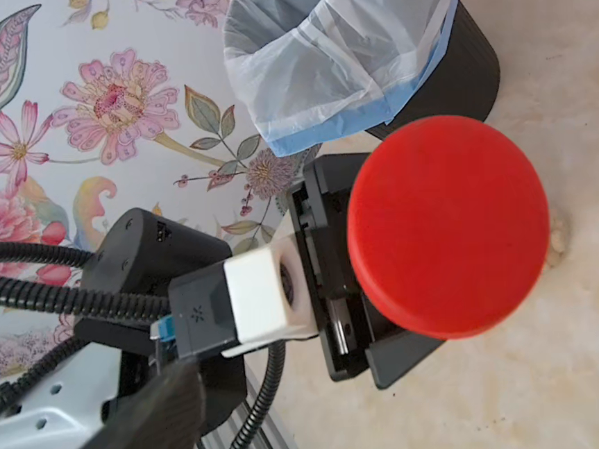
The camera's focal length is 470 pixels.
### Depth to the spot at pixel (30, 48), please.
about 25.4 in

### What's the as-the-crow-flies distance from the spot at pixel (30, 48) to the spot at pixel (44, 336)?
about 14.9 in

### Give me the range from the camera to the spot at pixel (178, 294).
about 8.0 in

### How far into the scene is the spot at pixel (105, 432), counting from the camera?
about 3.5 in

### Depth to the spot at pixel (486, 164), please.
about 5.7 in

